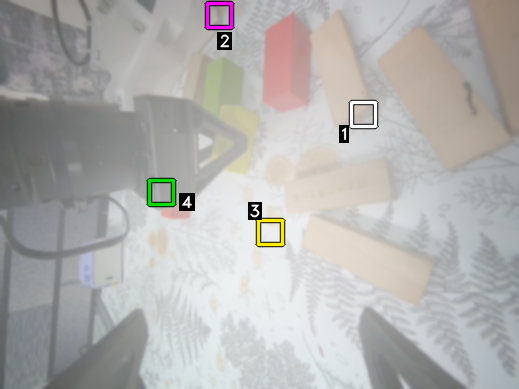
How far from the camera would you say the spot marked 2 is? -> The spot marked 2 sits about 278 millimetres away.
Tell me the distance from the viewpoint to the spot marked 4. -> Roughly 137 millimetres.
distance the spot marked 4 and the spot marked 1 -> Roughly 142 millimetres in a straight line.
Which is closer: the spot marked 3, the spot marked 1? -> That's the spot marked 1.
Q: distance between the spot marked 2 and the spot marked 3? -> Around 266 millimetres.
